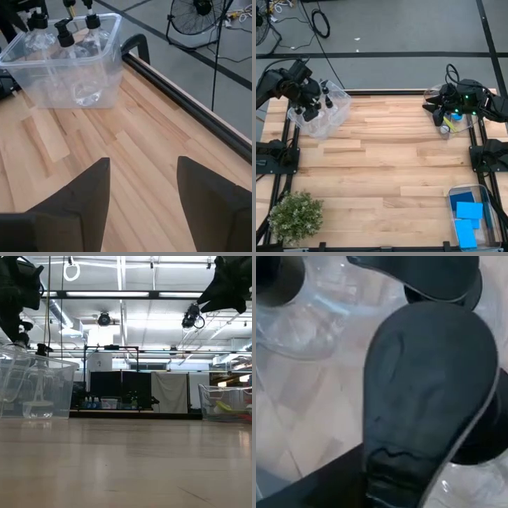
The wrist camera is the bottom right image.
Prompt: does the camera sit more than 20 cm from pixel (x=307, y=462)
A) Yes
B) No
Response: A) Yes

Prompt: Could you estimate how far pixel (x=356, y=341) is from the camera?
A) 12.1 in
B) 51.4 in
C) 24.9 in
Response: A) 12.1 in

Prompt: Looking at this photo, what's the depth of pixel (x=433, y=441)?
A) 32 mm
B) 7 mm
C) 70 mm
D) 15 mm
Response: C) 70 mm

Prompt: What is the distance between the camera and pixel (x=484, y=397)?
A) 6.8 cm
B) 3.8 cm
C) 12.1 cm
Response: A) 6.8 cm

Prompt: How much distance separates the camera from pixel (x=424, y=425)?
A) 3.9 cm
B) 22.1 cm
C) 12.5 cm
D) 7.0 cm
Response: D) 7.0 cm

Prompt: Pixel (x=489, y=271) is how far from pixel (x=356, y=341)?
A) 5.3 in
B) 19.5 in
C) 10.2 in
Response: A) 5.3 in

